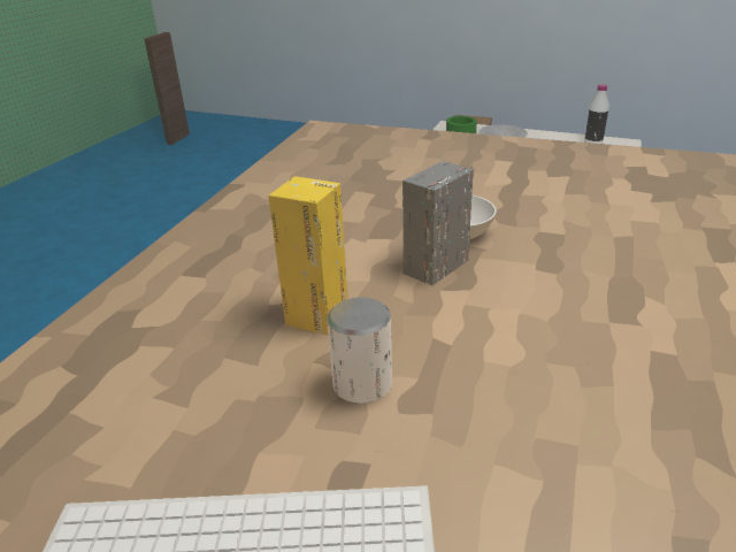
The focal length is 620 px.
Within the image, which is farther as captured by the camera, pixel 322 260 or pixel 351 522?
pixel 322 260

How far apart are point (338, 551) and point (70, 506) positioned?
27.2 centimetres

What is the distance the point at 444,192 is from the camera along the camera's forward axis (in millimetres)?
901

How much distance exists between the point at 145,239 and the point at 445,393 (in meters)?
2.189

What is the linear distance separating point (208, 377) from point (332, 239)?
237 mm

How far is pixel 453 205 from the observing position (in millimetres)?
932

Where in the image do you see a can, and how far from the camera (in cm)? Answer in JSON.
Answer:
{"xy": [360, 350], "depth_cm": 70.0}

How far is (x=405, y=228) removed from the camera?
951 mm

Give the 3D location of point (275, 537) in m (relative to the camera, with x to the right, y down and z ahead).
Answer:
(-0.085, 0.241, 0.578)

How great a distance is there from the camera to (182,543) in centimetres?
57.8

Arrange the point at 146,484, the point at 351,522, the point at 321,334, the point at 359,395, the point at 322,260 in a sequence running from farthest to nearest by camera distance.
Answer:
the point at 321,334, the point at 322,260, the point at 359,395, the point at 146,484, the point at 351,522

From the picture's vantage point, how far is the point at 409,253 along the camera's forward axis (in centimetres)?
96.7

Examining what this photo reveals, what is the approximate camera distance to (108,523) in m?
0.601

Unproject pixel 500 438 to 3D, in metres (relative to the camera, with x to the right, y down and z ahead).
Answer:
(0.150, 0.183, 0.688)

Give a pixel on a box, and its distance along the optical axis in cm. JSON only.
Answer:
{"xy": [436, 221], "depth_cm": 91.0}

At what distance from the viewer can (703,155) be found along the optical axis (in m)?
1.400

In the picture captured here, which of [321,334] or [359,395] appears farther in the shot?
[321,334]

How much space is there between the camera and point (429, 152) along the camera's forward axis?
1467 mm

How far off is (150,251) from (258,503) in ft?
2.008
